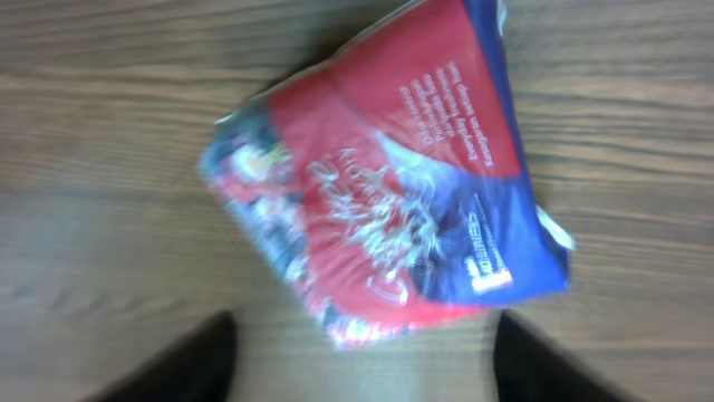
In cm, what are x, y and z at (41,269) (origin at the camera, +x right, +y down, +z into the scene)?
(-23.5, 5.0, 26.6)

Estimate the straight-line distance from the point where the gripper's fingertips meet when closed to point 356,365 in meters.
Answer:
0.205

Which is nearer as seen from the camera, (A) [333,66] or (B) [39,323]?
(A) [333,66]

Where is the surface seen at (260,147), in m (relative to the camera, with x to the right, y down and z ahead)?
(-0.036, -0.020, 0.135)

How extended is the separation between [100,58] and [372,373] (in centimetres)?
26.9

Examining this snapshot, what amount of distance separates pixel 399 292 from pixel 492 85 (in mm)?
91

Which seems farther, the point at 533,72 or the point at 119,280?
the point at 119,280

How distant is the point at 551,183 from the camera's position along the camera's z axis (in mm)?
188

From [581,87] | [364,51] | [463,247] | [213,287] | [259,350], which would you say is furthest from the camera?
[259,350]

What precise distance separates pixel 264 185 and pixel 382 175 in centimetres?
4.6

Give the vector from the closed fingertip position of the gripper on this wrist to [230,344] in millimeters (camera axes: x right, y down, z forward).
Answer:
(-29, -1, -11)

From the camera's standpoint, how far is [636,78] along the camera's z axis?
160 mm

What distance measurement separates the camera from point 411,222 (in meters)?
0.142

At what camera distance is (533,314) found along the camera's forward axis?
233 mm

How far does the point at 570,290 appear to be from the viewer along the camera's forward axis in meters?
0.220

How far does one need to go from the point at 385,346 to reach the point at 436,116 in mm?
196

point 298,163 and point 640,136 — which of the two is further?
point 640,136

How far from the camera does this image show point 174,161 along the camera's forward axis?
208mm

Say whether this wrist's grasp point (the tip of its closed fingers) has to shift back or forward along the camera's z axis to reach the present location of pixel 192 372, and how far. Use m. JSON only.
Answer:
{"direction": "back", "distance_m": 0.028}

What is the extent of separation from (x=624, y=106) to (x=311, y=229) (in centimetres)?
15.4

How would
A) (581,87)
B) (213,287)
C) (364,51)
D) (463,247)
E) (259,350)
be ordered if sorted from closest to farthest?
(364,51), (463,247), (581,87), (213,287), (259,350)

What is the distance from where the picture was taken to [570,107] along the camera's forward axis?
169 millimetres

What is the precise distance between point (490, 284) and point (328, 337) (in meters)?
0.151

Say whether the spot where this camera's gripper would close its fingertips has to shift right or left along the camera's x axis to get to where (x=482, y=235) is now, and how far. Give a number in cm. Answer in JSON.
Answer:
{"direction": "right", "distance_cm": 4.9}

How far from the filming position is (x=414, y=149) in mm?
126

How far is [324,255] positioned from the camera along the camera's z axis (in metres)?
0.154

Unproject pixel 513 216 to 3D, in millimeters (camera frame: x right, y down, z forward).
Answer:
(58, 5, 135)
